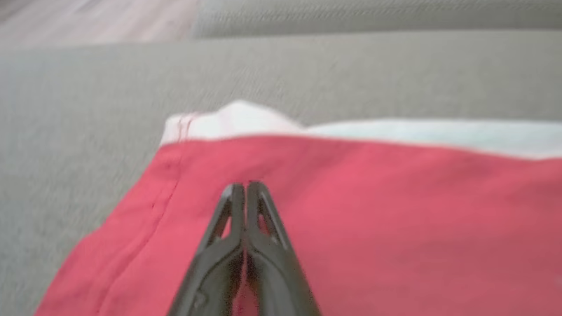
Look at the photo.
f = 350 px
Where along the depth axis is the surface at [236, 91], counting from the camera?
22.0 cm
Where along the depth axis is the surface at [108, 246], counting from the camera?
11.3 cm
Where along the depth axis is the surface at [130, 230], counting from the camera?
11.6 cm
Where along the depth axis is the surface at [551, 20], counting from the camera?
39.1 cm
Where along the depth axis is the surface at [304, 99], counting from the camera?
20.5 cm
